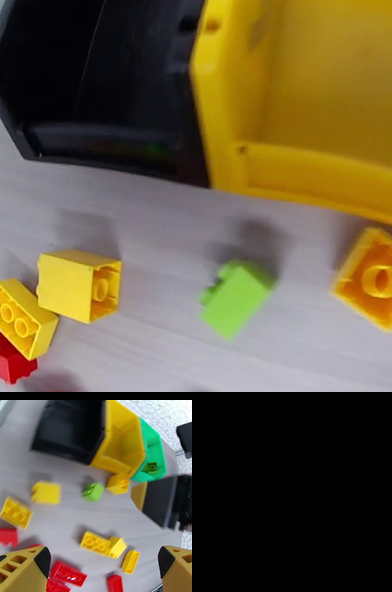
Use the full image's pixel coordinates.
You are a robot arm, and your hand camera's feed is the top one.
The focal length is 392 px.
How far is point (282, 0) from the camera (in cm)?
16.9
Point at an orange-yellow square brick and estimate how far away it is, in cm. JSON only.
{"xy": [381, 277], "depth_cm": 15.0}
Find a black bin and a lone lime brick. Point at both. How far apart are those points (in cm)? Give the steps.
Black bin: at (94, 139), depth ≈ 17.3 cm
Lone lime brick: at (237, 297), depth ≈ 17.3 cm
Difference across the image ≈ 10.0 cm
Depth difference = 17.3 - 17.3 = 0.0 cm
Distance = √(difference across the image² + depth difference²) = √(10.0² + 0.0²) = 10.0 cm
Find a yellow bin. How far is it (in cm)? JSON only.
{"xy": [353, 177], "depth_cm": 14.4}
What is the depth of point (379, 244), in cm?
15.2
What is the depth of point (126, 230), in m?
0.22
